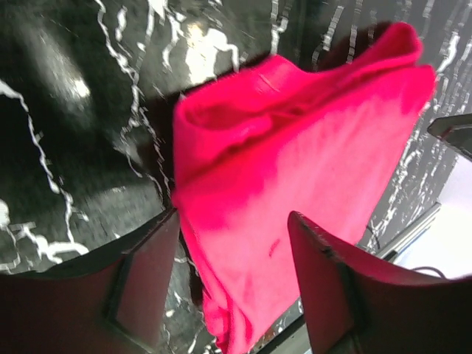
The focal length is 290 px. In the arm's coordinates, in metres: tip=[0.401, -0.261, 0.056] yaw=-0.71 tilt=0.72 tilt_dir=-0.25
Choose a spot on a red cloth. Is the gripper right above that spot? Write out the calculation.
Red cloth: pixel (276, 139)
Where the gripper would land: (225, 210)
Gap right in the image ≈ 0.041 m
Gap up in the image ≈ 0.027 m
Image right, in the arm's axes = (cos(yaw), sin(yaw)) = (cos(-0.71), sin(-0.71)) = (0.758, -0.652)
Image up, in the arm's axes = (-sin(yaw), cos(yaw)) = (0.652, 0.758)
Move = gap right × image right + gap up × image up = 0.041 × (0.758, -0.652) + 0.027 × (0.652, 0.758) = (0.049, -0.006) m
Target = tip + move = (0.401, -0.261) + (0.049, -0.006) = (0.450, -0.267) m
Distance to move = √(0.049² + (-0.006)²) = 0.049 m
Lined up (within 0.02 m)? 0.049 ≥ 0.02, so no
